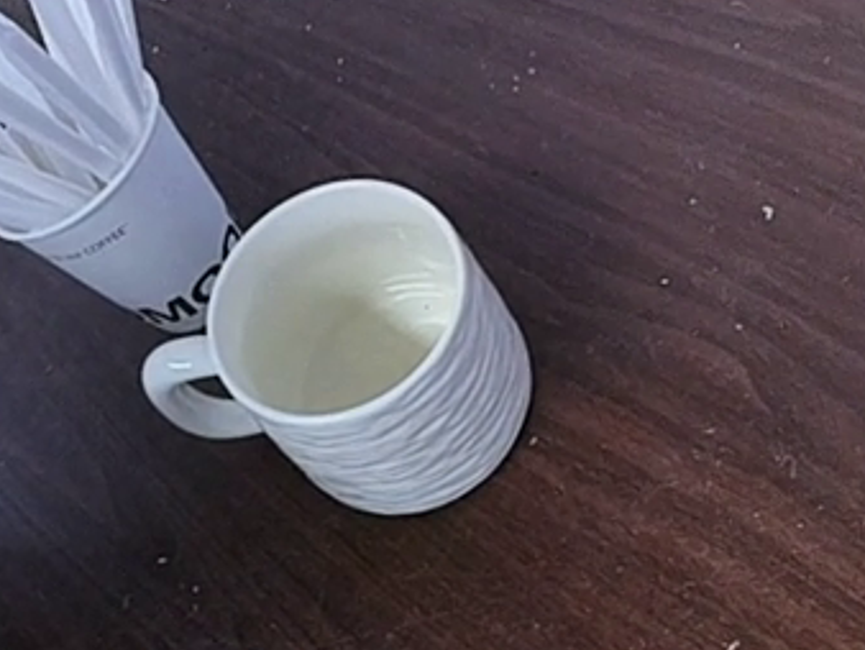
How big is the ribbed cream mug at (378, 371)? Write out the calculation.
True span ~ 12.3 cm
Endpoints: (227, 257), (501, 463)
Span in pixels = sqrt((501 - 227)**2 + (463 - 257)**2) = 343 px
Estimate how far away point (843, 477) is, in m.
0.267
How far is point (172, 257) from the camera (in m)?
0.353
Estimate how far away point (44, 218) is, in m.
0.322
